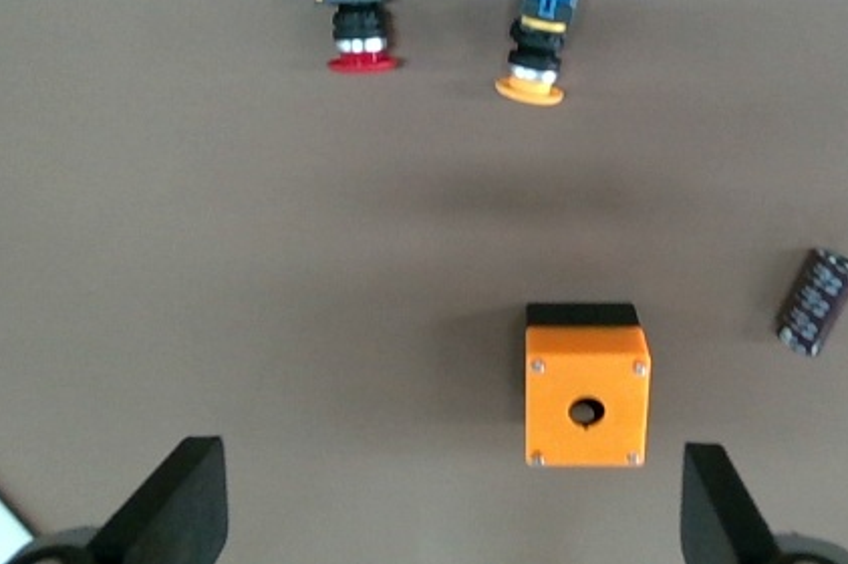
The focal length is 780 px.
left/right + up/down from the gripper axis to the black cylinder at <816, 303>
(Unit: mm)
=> 201 mm right / 54 mm down
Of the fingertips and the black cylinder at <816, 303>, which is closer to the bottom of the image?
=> The fingertips
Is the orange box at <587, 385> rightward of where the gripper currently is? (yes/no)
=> Yes
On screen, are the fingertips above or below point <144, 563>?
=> Above
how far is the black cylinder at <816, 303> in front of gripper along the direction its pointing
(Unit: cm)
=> 31.0 cm
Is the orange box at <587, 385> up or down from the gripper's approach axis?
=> Down
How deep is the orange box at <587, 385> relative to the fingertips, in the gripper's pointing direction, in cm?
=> 28.2 cm
